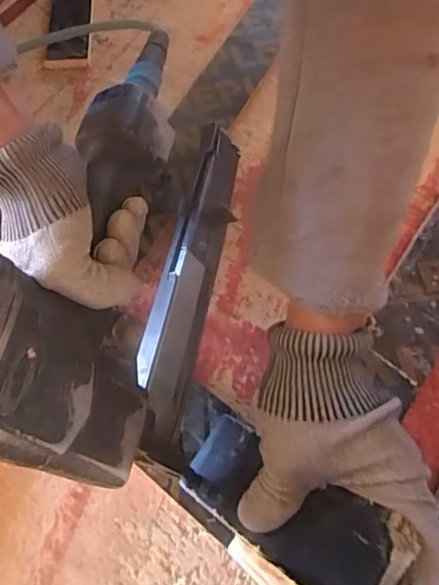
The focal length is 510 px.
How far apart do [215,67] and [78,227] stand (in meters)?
0.342

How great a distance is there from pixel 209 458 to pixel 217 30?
0.458m

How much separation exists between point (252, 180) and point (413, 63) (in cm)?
27.4

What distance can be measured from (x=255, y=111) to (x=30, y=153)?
0.326 metres

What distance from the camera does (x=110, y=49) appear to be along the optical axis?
0.540 m

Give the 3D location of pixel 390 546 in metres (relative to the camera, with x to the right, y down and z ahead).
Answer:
(0.081, 0.122, 0.308)

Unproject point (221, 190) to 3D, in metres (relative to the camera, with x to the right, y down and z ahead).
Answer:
(0.000, -0.096, 0.462)

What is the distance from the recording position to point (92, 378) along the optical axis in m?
0.287

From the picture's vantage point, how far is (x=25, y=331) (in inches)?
9.77

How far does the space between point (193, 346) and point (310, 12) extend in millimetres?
259

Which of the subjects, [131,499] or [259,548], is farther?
[131,499]

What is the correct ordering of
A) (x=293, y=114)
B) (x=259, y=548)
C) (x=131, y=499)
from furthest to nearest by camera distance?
(x=131, y=499) > (x=259, y=548) > (x=293, y=114)

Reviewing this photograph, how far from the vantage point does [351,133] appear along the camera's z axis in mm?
278

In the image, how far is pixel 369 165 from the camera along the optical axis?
287 mm

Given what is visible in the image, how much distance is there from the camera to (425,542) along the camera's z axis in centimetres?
31.5

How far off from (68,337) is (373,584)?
0.642 feet

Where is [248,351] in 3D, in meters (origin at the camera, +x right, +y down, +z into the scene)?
(0.021, 0.046, 0.476)

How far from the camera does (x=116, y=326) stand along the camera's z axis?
0.337m

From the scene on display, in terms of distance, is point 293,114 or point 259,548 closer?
point 293,114

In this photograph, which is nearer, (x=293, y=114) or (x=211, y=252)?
(x=293, y=114)

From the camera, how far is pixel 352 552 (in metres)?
0.318

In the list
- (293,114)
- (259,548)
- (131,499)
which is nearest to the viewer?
(293,114)

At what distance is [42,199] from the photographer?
274 mm
